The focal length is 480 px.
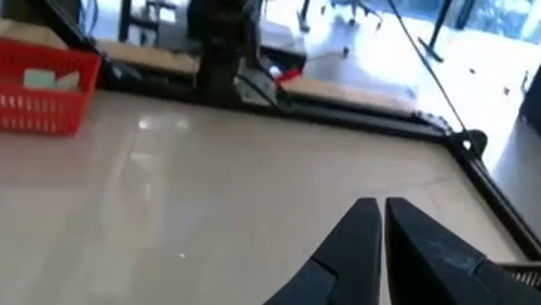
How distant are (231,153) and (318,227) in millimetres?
150

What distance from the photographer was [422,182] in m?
0.605

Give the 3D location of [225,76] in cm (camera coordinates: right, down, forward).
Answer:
(-5.8, -10.3, 66.4)

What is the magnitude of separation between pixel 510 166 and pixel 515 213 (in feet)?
7.682

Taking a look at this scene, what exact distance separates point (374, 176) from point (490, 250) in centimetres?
16.3

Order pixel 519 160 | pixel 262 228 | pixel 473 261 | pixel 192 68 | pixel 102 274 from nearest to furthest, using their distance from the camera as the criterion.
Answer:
pixel 473 261
pixel 102 274
pixel 262 228
pixel 192 68
pixel 519 160

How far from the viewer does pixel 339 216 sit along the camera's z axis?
0.508 m

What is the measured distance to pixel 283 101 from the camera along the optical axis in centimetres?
68.8

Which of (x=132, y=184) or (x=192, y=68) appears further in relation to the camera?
(x=192, y=68)

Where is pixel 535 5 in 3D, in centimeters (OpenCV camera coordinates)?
(241.8, -134.9, 403.7)

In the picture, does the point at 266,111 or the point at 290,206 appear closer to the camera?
the point at 290,206

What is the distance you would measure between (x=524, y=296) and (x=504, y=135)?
332.4 cm

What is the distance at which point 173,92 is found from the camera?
0.657 meters

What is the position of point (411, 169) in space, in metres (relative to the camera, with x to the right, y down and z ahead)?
(0.190, 0.023, 0.626)

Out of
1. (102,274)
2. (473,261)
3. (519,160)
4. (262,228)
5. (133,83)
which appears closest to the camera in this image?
(473,261)

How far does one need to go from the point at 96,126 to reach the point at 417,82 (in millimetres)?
3245

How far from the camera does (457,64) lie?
4105 millimetres

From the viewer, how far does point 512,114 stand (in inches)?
133.35

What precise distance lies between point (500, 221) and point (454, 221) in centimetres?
7.0

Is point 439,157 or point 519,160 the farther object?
point 519,160

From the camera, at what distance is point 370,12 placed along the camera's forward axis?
4061mm

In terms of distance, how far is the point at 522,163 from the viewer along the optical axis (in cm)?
269.8

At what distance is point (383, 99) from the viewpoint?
80.4 centimetres
